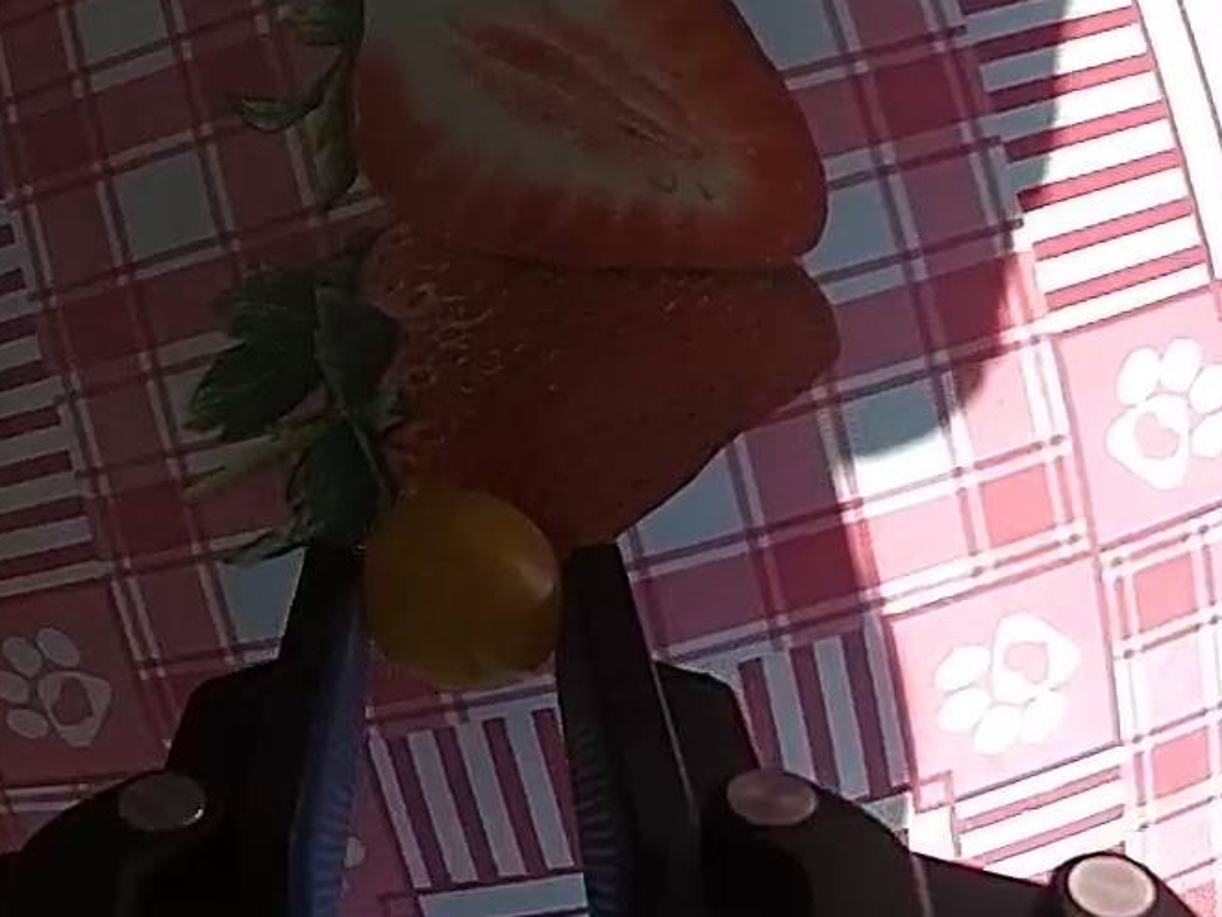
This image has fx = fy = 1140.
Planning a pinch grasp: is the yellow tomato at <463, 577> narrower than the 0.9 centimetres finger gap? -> no
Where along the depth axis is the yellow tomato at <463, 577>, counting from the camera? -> Its depth is about 11.4 centimetres.
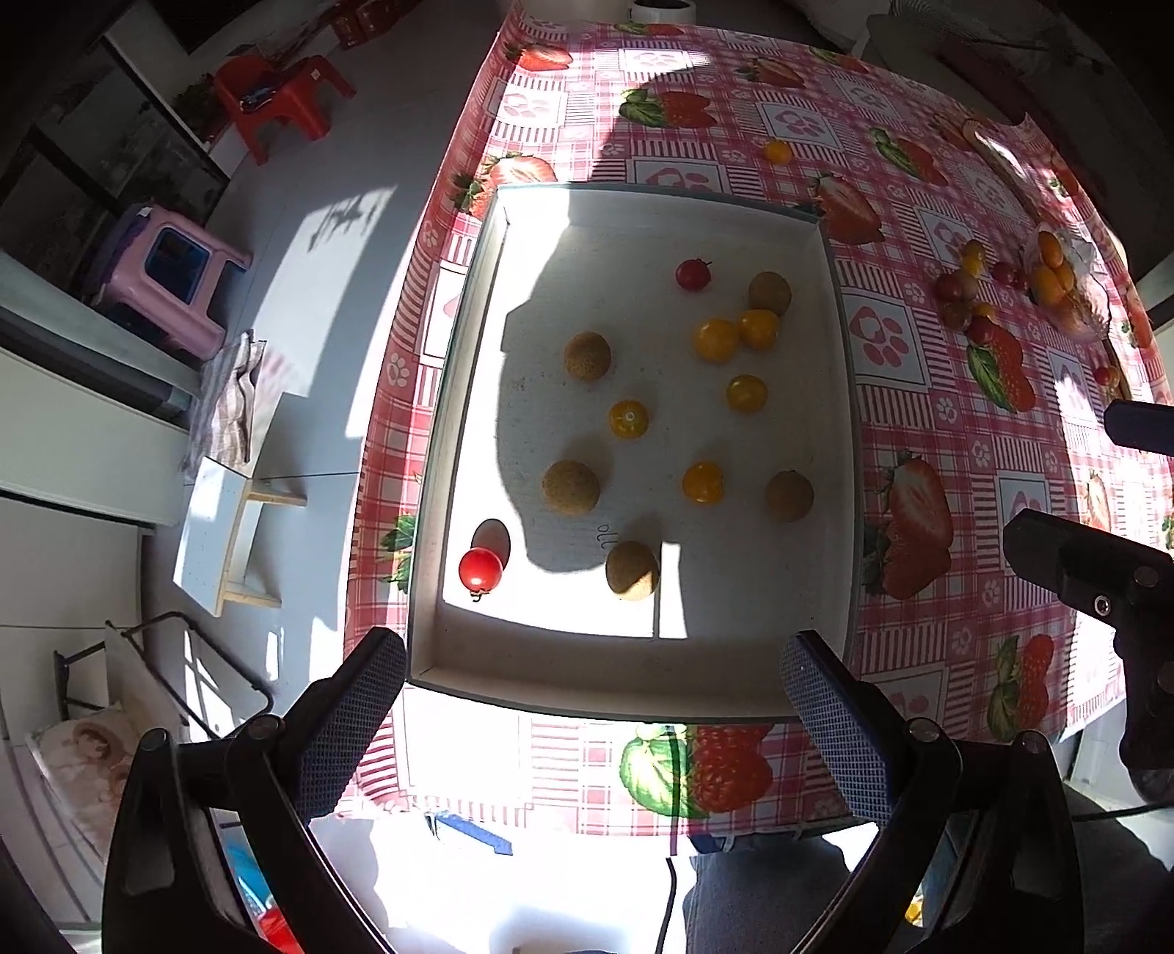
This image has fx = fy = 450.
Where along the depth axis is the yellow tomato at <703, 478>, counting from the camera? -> Its depth is about 21.0 centimetres.
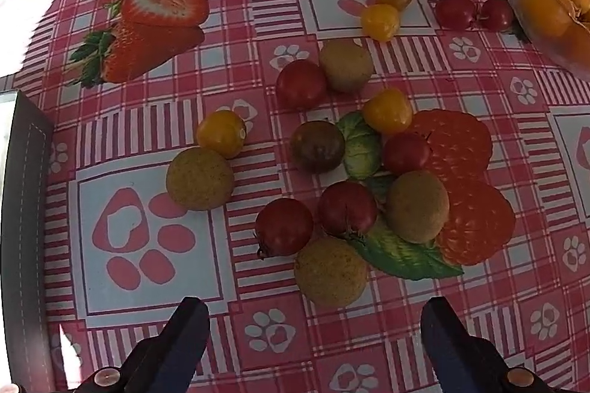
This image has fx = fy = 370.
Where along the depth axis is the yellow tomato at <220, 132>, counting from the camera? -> Its depth is about 15.2 centimetres.
